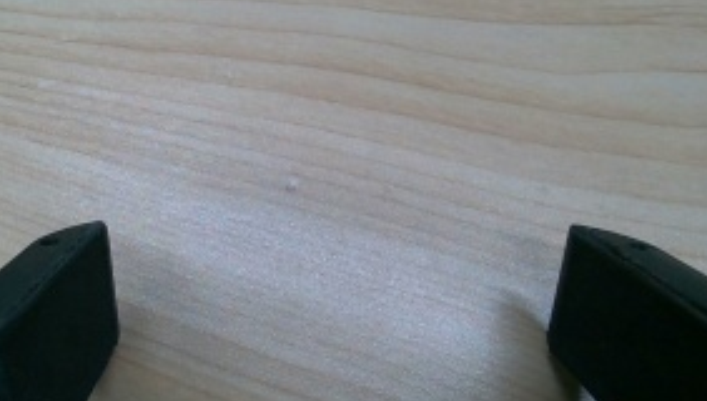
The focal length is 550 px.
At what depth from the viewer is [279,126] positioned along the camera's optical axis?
12.3 centimetres

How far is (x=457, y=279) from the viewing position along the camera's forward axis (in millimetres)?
108

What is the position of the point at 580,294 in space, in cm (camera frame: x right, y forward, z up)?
(3.4, 8.7, -1.5)

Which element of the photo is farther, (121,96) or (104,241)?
(121,96)

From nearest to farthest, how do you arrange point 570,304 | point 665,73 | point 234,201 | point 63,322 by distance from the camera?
point 63,322, point 570,304, point 234,201, point 665,73

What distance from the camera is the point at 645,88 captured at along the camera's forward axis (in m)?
0.139

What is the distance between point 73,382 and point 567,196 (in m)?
0.101

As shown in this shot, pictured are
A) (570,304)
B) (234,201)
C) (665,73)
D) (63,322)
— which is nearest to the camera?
(63,322)

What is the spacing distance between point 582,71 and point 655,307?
82mm

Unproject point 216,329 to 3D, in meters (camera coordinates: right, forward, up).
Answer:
(-0.025, 0.098, -0.024)

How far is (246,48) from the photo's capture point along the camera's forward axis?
134mm

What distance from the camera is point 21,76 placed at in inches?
4.84

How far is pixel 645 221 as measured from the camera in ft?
0.394

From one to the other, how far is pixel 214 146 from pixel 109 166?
0.023 metres

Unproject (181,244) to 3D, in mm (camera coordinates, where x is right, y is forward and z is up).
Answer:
(-34, 106, -9)

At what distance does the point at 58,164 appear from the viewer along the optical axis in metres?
0.112

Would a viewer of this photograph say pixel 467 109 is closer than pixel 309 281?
No

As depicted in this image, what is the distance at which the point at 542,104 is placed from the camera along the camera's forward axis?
13.4 centimetres

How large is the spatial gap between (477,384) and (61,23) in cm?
12.8

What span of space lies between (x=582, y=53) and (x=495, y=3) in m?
0.025

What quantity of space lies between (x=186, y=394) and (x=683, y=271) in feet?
0.256

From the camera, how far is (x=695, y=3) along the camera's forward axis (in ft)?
0.515
